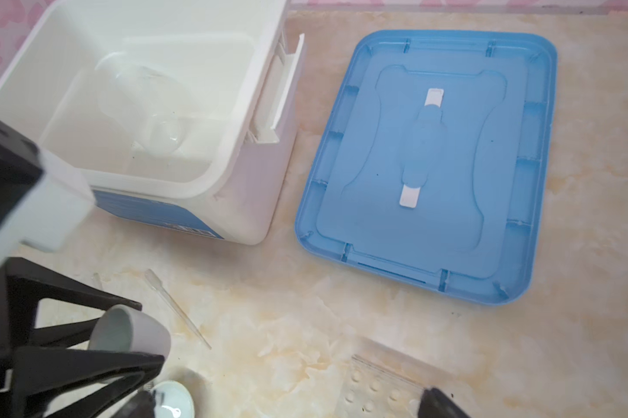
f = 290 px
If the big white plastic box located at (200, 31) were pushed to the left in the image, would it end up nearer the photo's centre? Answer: no
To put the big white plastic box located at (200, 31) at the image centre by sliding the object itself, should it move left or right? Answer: right
